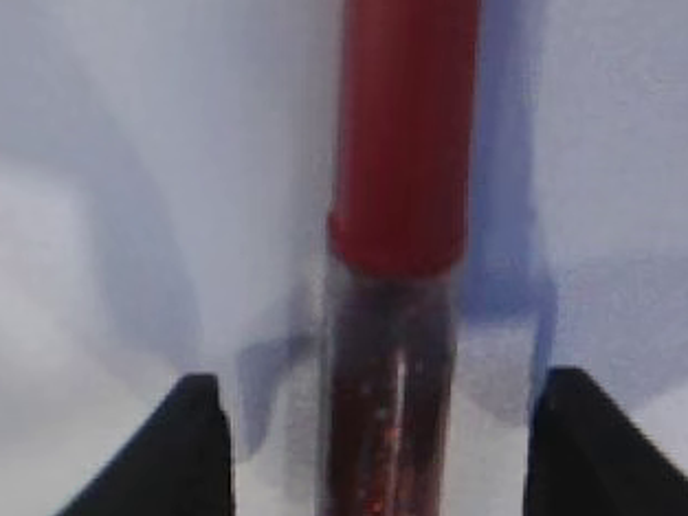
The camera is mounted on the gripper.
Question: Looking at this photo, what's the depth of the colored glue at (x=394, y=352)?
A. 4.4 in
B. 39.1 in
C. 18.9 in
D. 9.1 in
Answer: A.

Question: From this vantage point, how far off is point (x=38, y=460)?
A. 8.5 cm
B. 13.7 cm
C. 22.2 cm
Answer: B.

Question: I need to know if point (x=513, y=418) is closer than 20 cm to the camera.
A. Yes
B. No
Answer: A.

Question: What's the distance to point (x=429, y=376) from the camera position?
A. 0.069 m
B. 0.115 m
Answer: B.

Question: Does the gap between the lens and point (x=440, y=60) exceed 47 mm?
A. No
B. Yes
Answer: B.

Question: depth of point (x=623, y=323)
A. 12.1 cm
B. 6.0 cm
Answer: A.

